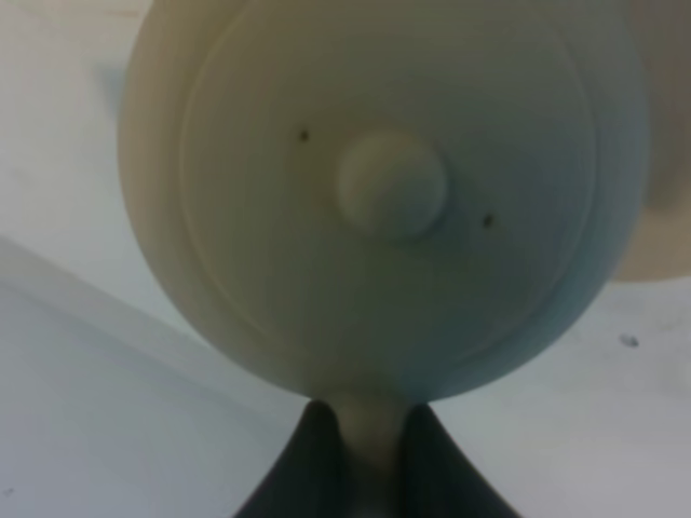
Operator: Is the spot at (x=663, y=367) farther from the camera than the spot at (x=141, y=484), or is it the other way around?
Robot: the spot at (x=141, y=484)
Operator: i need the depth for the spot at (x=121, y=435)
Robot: around 392 millimeters
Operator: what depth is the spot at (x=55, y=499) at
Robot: around 355 millimeters
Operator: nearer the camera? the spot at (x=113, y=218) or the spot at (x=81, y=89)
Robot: the spot at (x=81, y=89)
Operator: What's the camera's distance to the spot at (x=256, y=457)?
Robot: around 428 millimeters
